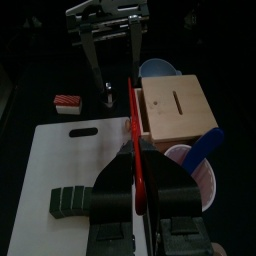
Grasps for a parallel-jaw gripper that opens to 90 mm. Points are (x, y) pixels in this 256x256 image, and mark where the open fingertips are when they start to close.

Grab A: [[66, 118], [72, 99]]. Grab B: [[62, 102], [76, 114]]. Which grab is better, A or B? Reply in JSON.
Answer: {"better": "A", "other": "finger_hits_object"}

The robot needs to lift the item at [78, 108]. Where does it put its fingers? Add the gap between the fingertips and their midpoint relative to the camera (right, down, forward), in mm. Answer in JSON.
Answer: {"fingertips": [[53, 109], [84, 105]], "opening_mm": 90, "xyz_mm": [-183, -48, 478]}

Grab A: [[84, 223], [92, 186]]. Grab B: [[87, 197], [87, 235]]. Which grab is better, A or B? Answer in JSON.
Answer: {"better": "A", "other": "finger_hits_object"}

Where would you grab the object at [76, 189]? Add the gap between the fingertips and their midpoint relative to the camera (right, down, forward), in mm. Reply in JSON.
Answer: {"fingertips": [[66, 228], [77, 182]], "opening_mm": 77, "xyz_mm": [-125, 125, 344]}

